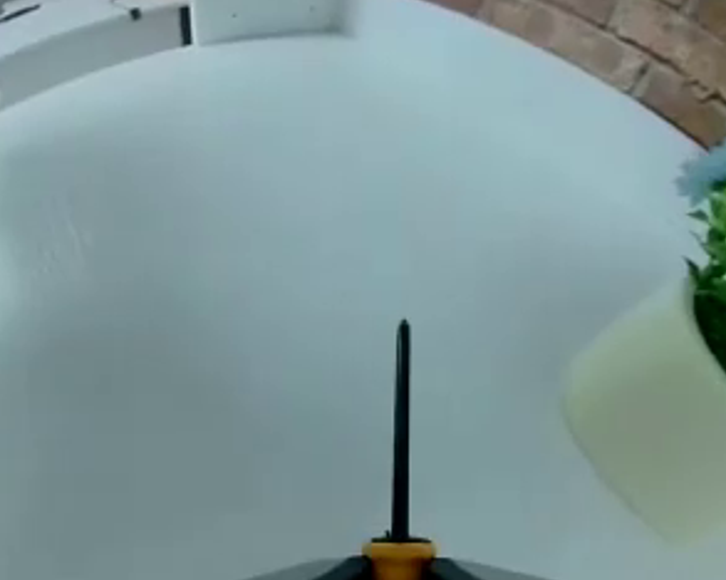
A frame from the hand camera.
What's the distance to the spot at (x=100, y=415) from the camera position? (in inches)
5.8 inches.
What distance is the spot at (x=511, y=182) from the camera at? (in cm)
30.4 centimetres.
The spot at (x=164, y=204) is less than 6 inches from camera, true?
No.
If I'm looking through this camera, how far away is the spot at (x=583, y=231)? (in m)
0.276 metres.
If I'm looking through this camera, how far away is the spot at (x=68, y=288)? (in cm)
19.2 centimetres.
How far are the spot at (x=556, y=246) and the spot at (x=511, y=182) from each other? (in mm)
76 millimetres.
